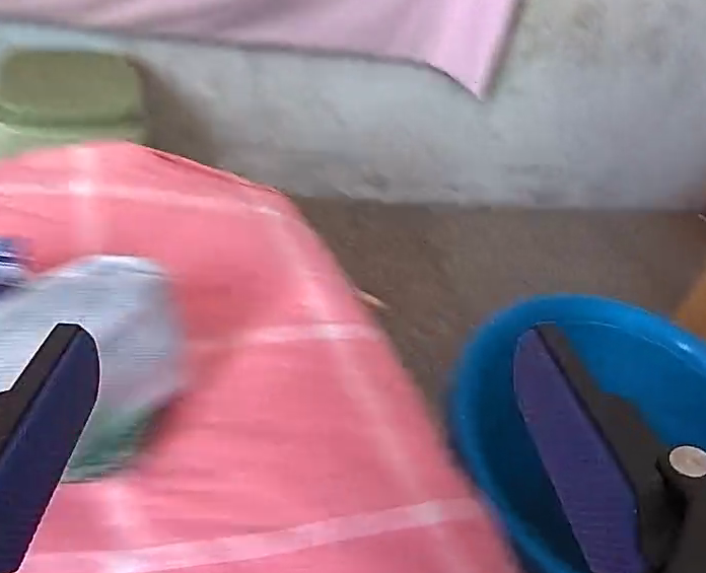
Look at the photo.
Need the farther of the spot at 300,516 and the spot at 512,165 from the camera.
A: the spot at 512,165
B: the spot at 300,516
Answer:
A
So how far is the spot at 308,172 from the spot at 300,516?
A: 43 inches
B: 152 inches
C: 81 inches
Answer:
A
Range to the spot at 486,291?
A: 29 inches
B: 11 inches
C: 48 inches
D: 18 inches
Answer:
C
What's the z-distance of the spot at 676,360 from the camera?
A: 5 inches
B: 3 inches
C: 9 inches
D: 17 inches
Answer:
D
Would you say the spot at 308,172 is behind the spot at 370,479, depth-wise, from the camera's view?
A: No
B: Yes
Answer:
B
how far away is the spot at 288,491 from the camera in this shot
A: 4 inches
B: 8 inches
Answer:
B
